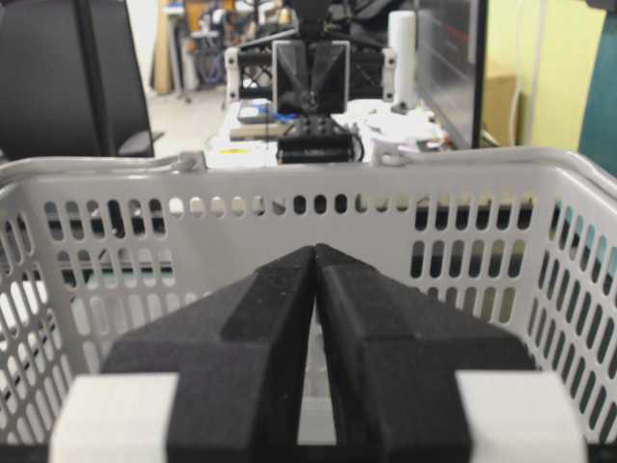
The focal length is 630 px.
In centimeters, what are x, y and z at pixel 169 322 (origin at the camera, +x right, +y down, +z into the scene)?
(-2.0, 1.2, 9.3)

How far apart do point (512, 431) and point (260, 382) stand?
31 mm

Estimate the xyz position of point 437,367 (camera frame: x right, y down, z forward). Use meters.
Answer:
(0.017, 0.016, 0.080)

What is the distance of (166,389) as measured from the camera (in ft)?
0.26

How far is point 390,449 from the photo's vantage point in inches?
2.94

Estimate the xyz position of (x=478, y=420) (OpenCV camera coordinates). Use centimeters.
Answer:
(2.1, 2.2, 7.5)

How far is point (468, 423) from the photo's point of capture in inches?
2.98

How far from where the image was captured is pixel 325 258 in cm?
13.8

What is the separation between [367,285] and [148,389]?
0.05 m

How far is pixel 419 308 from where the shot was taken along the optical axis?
10.0 cm

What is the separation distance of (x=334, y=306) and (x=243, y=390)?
3.9 cm

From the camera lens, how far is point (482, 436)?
0.07 m

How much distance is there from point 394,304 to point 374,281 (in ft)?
0.05

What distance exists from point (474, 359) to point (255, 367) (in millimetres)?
28

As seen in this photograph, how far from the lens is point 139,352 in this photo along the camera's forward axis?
0.08 meters

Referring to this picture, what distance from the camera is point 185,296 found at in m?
0.54

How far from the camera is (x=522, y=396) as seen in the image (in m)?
0.07
